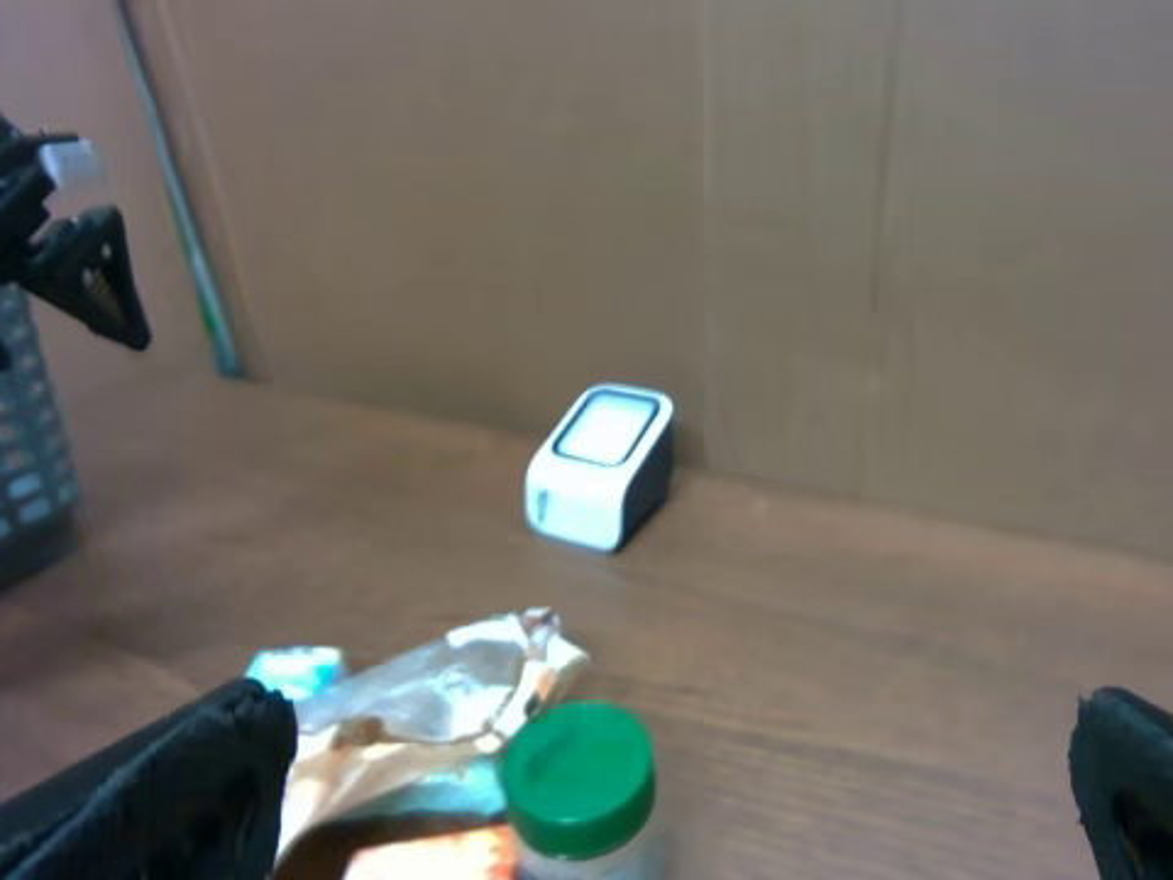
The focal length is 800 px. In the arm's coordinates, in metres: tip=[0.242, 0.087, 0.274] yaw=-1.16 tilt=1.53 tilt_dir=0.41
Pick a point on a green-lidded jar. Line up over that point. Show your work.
Green-lidded jar: at (582, 754)
Spot straight below the gripper: below the picture
Gap right in the picture ≈ -0.056 m
Gap up in the picture ≈ 0.176 m
Picture right, in the arm's axes = (cos(yaw), sin(yaw)) = (cos(-1.16), sin(-1.16)) = (0.399, -0.917)
Picture up, in the arm's axes = (-sin(yaw), cos(yaw)) = (0.917, 0.399)
Move = gap right × picture right + gap up × picture up = -0.056 × (0.399, -0.917) + 0.176 × (0.917, 0.399) = (0.139, 0.122) m
Target = tip + move = (0.242, 0.087) + (0.139, 0.122) = (0.381, 0.209) m
Length of the move = √(0.139² + 0.122²) = 0.185 m
Lined up before moving (within 0.02 m)? 0.185 ≥ 0.02, so no
